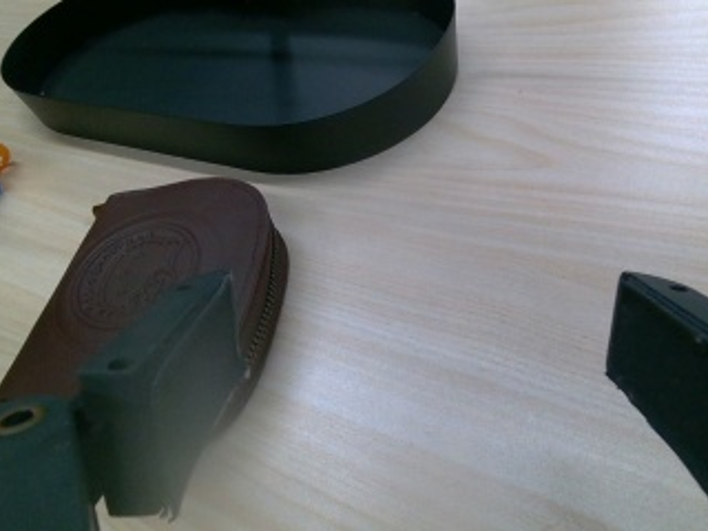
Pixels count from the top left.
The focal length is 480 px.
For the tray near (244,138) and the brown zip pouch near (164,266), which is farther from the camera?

the tray

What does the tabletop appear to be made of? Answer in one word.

Wood

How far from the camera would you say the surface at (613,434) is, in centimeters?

approximately 13.6 centimetres

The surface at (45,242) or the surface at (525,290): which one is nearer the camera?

the surface at (525,290)

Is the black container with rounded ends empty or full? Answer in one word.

Empty

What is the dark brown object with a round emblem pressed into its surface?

It is a zip-up pouch or case.

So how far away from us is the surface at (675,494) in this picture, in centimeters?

approximately 12.4 centimetres

